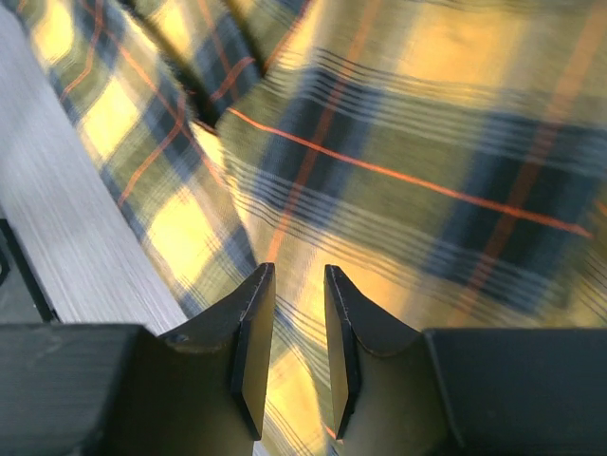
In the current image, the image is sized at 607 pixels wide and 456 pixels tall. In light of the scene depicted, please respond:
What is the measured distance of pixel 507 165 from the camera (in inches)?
6.46

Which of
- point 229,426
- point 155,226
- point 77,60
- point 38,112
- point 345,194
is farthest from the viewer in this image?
point 38,112

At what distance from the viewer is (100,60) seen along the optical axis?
0.32 metres

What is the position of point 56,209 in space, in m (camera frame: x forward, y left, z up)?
(0.389, 0.263, 0.019)

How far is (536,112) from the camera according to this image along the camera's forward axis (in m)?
0.16

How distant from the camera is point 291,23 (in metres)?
0.23

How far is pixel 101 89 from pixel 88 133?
3.9 centimetres

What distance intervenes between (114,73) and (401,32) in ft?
0.80

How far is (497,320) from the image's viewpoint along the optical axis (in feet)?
0.54

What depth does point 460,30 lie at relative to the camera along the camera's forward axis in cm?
17.7

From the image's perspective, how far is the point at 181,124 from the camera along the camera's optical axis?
0.877 ft

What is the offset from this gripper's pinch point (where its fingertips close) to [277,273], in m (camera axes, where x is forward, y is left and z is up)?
(0.066, 0.013, -0.008)

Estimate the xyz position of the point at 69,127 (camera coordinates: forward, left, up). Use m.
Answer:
(0.371, 0.237, 0.100)

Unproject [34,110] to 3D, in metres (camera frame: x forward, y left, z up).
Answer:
(0.400, 0.295, 0.127)

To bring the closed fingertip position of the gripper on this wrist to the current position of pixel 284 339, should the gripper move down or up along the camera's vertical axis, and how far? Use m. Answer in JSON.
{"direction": "down", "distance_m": 0.050}

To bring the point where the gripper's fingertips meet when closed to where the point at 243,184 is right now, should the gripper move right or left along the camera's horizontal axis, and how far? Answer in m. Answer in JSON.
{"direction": "left", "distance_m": 0.033}

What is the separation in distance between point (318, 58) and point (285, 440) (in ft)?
0.76

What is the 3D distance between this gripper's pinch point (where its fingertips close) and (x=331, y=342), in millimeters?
46

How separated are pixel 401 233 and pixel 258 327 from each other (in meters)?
0.11

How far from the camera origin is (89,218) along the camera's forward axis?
0.36 metres

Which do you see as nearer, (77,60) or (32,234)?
(77,60)

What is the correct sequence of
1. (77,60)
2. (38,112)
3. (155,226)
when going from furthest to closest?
(38,112)
(77,60)
(155,226)

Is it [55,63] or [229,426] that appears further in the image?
[55,63]

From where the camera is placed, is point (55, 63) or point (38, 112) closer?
point (55, 63)

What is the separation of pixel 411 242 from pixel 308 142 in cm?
7.5

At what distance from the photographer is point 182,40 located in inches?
10.49

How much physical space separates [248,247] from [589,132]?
177 millimetres
